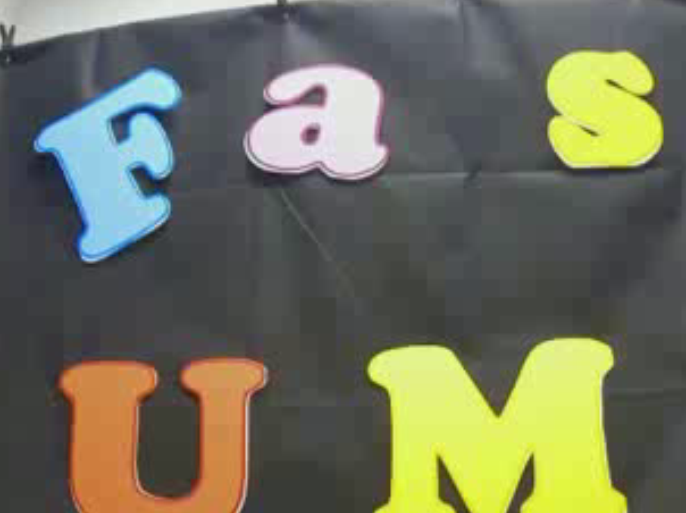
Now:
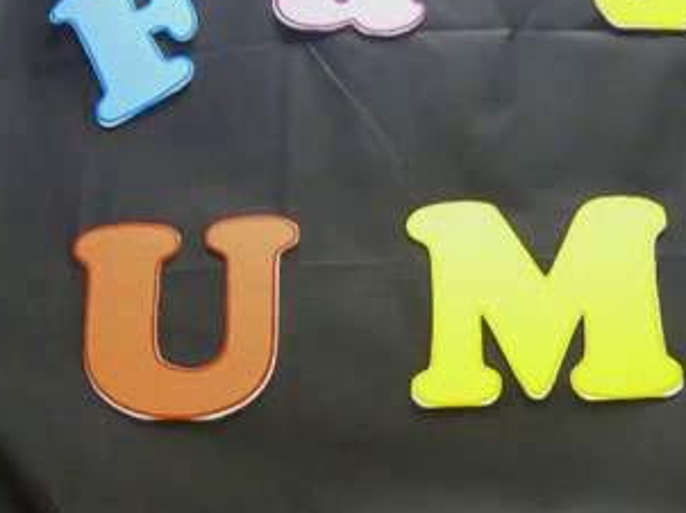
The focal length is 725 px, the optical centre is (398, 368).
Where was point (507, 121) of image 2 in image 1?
[465, 265]
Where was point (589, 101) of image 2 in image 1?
[543, 242]
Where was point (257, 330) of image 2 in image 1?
[229, 465]
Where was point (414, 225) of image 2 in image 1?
[375, 369]
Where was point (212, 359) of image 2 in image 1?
[188, 491]
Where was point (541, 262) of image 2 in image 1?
[494, 403]
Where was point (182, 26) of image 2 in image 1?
[159, 162]
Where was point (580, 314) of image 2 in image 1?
[530, 452]
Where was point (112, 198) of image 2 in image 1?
[94, 333]
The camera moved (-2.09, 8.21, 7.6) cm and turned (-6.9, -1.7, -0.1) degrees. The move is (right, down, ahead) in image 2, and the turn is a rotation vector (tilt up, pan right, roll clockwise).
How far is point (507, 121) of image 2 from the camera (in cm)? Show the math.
In image 1: (465, 265)
Lens distortion: too large to triangulate
Depth by eye ≈ 85.1 cm
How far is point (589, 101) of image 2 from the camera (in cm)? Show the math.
In image 1: (543, 242)
Lens distortion: too large to triangulate
Depth by eye ≈ 85.1 cm
